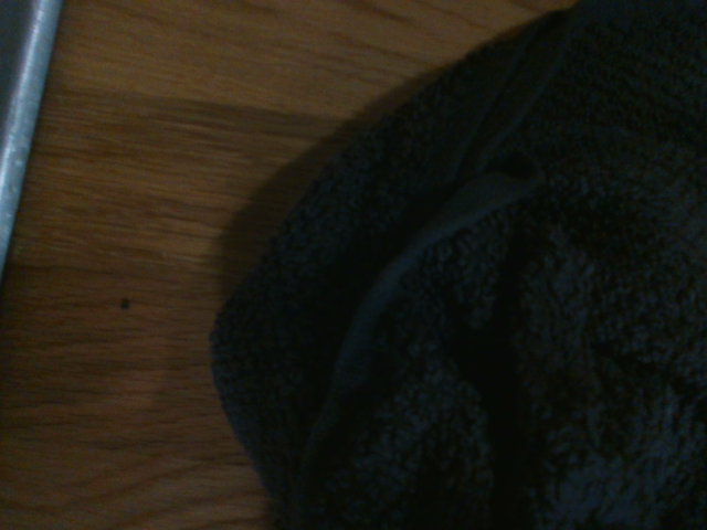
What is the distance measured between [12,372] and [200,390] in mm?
49

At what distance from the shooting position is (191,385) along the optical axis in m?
0.185

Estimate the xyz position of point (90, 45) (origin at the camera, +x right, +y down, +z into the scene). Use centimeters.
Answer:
(-7.3, -5.9, 18.7)

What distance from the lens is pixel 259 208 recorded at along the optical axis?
0.189 metres

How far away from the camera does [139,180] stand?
0.186m

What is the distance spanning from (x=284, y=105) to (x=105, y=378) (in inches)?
3.54

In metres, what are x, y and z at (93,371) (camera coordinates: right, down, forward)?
(-0.071, 0.031, 0.182)

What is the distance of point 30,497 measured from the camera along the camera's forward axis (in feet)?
0.587

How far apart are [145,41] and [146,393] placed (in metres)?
0.098

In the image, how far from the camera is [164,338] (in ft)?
0.607

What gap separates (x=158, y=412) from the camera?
184mm

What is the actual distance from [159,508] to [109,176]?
0.092 meters

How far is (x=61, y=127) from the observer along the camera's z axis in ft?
0.607

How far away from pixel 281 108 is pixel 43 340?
3.56 inches

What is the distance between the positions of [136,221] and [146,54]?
47 mm

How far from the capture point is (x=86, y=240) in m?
0.184

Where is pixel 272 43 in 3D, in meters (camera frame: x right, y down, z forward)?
(-0.023, -0.061, 0.191)

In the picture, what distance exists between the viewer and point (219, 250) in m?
0.187
